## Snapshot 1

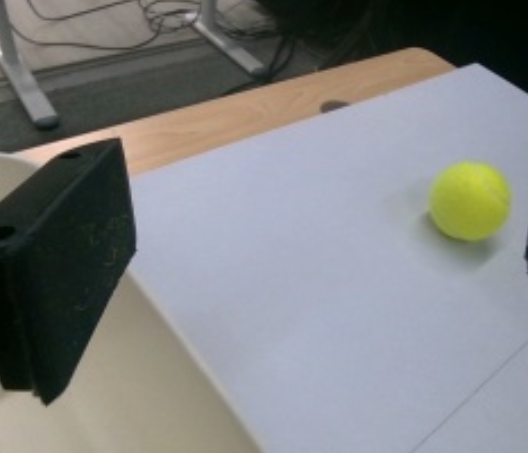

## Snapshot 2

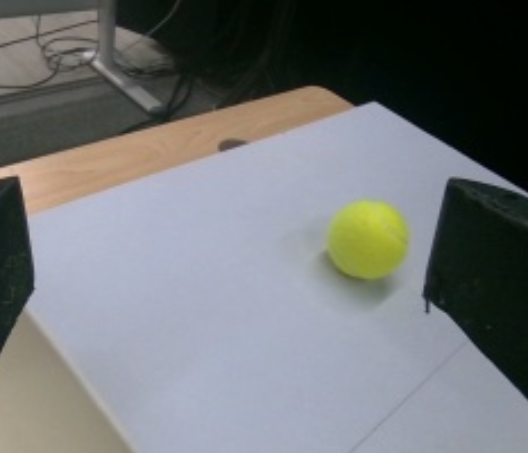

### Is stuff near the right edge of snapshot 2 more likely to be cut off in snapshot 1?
yes

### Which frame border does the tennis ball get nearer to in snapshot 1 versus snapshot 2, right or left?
right

